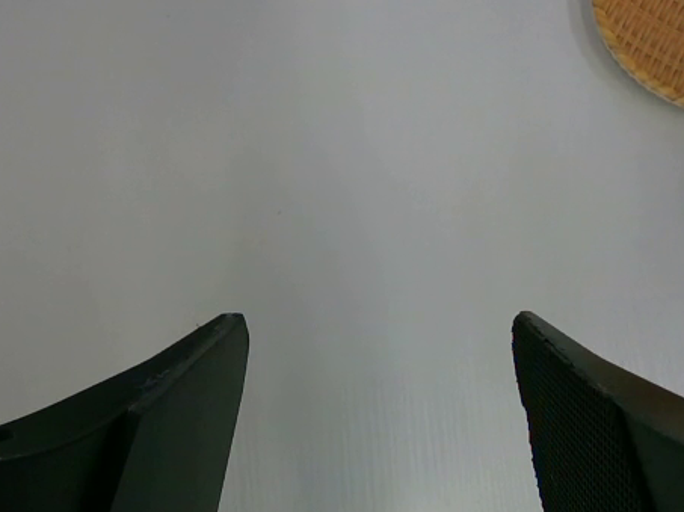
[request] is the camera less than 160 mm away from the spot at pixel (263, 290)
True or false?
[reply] False.
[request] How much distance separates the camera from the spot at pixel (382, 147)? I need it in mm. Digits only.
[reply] 405
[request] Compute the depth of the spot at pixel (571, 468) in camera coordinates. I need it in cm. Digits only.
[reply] 10.1
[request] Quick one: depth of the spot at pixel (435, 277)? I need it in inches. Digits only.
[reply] 15.0
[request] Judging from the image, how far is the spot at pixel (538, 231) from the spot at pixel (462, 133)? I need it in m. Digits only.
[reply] 0.085
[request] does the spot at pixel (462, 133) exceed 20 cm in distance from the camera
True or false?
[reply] True.
